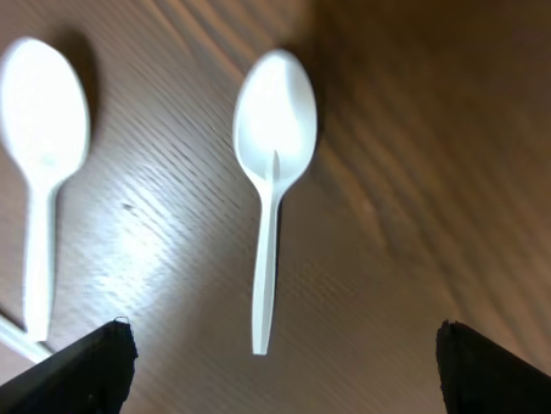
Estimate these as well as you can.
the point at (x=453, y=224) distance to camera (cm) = 20.5
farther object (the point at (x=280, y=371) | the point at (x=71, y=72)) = point at (x=280, y=371)
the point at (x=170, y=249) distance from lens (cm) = 21.1
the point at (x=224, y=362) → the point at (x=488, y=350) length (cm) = 19.0
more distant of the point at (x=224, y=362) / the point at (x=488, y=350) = point at (x=224, y=362)
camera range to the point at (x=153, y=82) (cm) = 18.0
